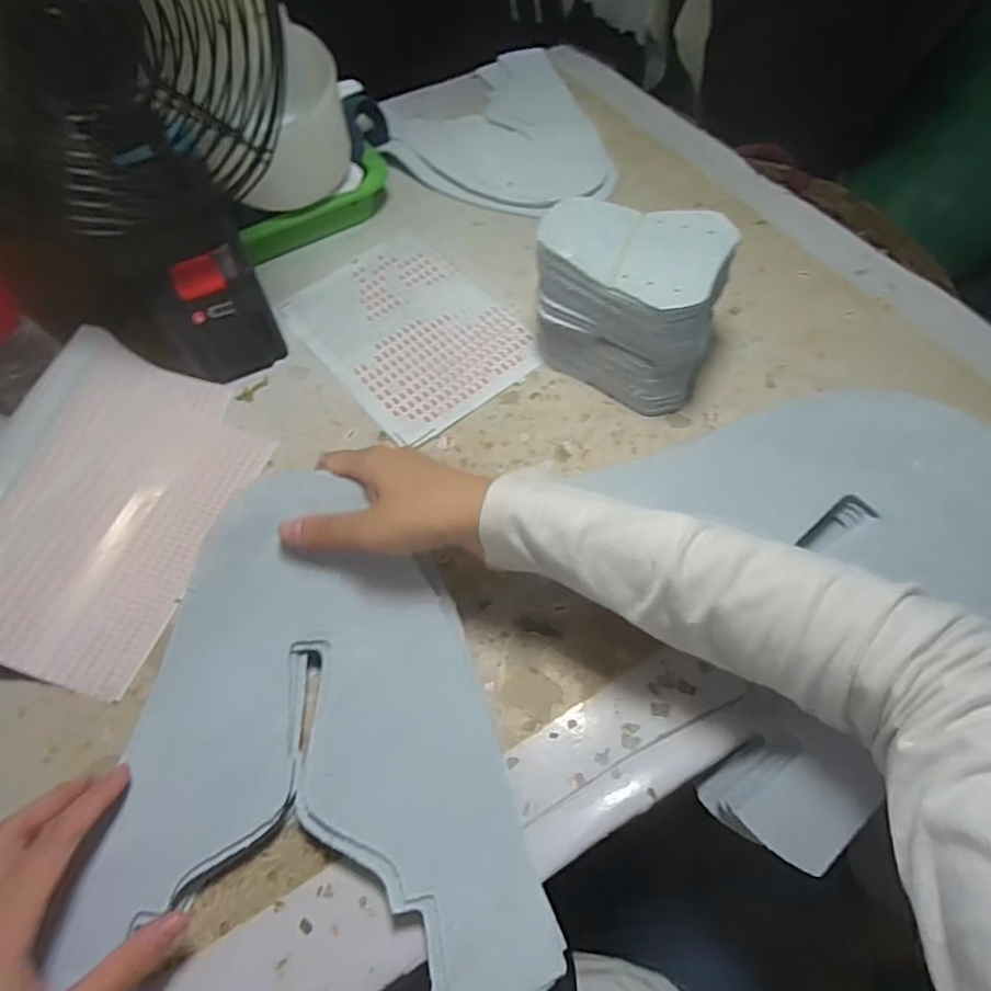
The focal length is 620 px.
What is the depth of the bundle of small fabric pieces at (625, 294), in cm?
43.7
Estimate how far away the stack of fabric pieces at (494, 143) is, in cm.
64.7
